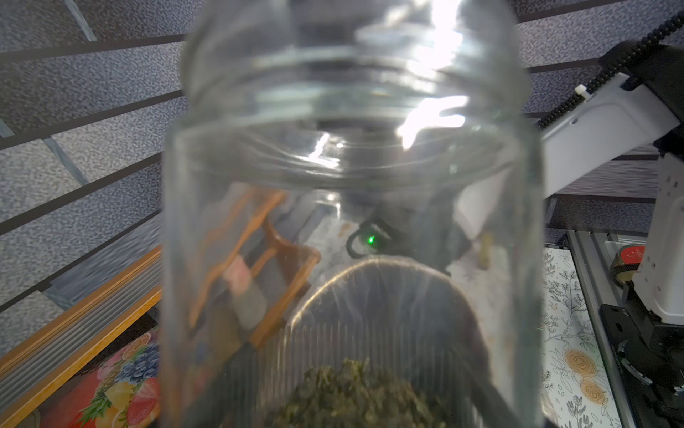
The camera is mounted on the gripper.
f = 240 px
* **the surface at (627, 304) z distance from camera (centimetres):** 43.6
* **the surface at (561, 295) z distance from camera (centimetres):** 48.7
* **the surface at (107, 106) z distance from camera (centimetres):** 39.3
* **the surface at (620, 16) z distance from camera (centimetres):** 39.2
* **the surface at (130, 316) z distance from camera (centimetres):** 26.3
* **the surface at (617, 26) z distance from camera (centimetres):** 39.9
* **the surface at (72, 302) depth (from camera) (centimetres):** 37.3
